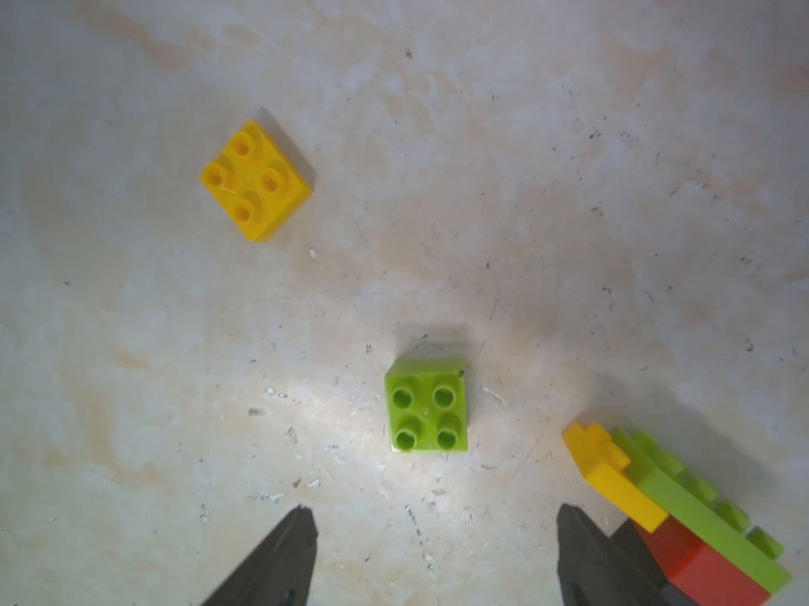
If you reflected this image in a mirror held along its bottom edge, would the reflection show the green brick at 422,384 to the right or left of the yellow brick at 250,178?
Right
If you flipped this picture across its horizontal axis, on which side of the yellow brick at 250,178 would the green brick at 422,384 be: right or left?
Right
